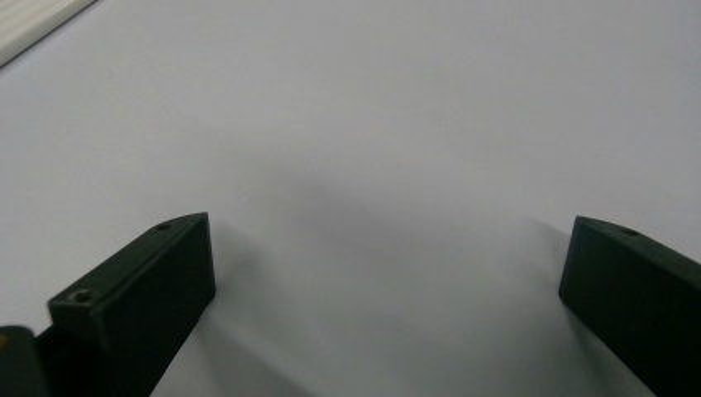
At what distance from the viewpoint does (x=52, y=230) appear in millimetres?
104

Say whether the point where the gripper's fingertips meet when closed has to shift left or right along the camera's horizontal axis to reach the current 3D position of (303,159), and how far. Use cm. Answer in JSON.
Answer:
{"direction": "left", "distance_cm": 2.4}

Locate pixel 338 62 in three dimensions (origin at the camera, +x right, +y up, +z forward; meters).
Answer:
(-0.004, 0.052, 0.136)

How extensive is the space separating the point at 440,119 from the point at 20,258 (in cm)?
13.3

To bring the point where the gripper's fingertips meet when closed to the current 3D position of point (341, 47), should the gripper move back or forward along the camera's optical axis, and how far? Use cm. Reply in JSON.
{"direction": "forward", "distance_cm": 2.8}

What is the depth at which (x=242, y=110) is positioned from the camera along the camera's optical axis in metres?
0.125

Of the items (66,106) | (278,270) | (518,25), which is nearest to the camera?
(278,270)

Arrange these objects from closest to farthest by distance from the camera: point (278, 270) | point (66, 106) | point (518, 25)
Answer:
1. point (278, 270)
2. point (66, 106)
3. point (518, 25)

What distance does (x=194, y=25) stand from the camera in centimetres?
14.5

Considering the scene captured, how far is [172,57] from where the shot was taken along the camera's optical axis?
0.136 m

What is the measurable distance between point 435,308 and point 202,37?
0.132 metres

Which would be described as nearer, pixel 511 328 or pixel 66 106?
pixel 511 328

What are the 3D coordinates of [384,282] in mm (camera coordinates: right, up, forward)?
(9, -23, 98)

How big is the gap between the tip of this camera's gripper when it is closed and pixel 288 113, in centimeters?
4.8

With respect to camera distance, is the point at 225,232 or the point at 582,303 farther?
the point at 225,232

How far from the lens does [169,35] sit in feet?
0.465

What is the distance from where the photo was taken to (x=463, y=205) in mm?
109

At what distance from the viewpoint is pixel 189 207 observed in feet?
0.353

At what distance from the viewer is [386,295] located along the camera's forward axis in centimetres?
9.7

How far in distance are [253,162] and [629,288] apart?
10.0cm

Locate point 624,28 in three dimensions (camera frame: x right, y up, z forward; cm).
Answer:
(11.4, 7.0, 14.8)

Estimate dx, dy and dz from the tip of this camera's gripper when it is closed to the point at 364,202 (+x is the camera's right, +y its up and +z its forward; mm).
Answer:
(-4, 5, -3)

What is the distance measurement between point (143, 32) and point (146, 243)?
11.5cm

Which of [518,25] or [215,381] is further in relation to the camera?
[518,25]

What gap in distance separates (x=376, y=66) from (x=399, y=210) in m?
0.060

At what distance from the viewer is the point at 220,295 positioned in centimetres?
9.6

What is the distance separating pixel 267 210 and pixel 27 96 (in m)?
0.100
